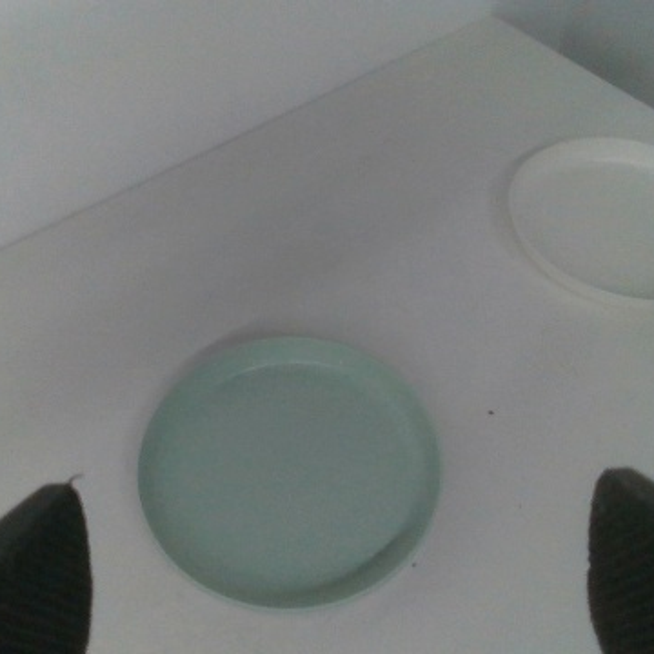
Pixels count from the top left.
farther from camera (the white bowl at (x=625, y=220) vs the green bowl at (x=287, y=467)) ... The white bowl.
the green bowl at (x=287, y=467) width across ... 0.19 m.
